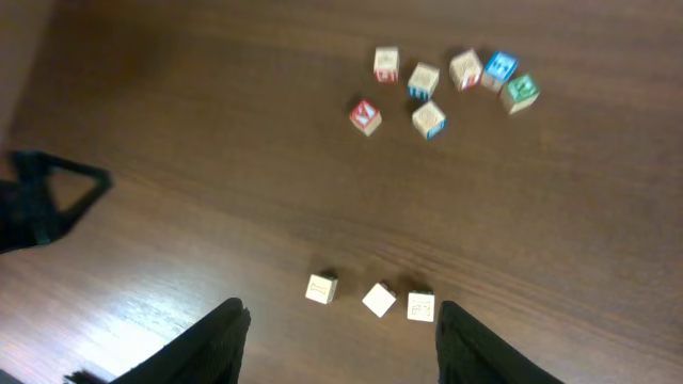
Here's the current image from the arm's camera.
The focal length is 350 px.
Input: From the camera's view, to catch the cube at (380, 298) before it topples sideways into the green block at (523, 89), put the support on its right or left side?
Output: Right.
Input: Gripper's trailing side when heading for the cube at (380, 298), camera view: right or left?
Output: Left.
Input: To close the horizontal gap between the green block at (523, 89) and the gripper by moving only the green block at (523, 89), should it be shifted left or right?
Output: Left.
